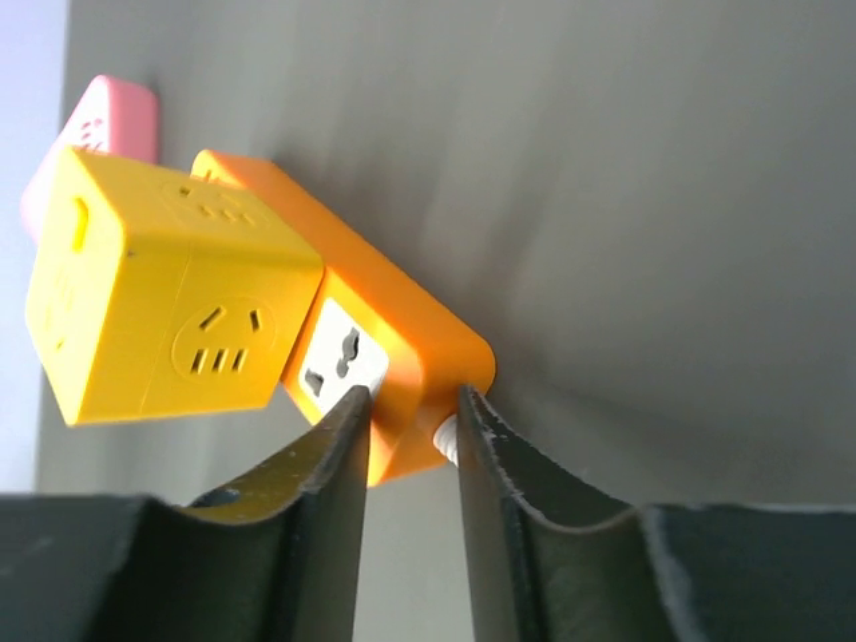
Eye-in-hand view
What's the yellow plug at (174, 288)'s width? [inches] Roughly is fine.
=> 3 inches
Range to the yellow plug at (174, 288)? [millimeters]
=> 127 millimeters
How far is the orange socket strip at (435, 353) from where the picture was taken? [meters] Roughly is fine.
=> 0.13 meters
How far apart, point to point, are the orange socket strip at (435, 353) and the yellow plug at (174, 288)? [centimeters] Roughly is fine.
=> 7 centimeters
